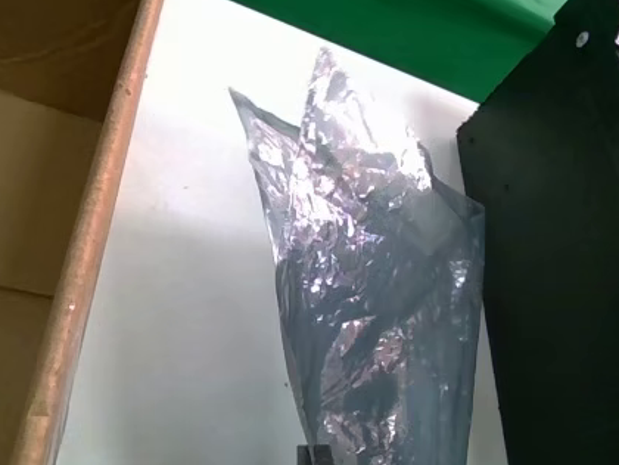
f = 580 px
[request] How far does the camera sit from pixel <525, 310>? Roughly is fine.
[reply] About 37 cm.
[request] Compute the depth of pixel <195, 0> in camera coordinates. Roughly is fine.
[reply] That's 45 cm.
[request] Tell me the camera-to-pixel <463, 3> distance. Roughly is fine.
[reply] The camera is 76 cm from pixel <463, 3>.
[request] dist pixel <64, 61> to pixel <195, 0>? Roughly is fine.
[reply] Best guess: 17 cm.
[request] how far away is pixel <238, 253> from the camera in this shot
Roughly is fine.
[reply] It's 34 cm away.
